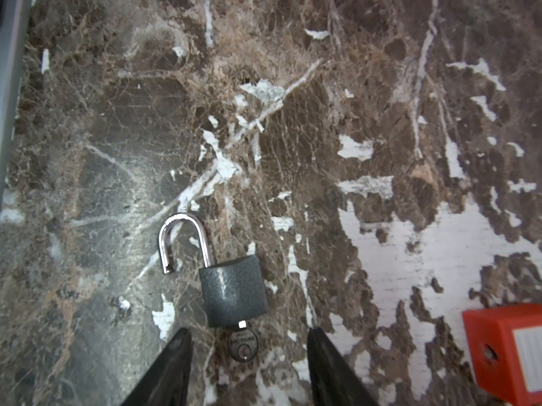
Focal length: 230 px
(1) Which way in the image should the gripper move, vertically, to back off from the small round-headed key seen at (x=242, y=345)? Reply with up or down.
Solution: Up
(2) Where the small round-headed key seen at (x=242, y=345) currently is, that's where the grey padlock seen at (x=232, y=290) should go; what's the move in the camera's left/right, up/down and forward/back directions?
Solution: Right 0.2 in / down 1.2 in / forward 0.3 in
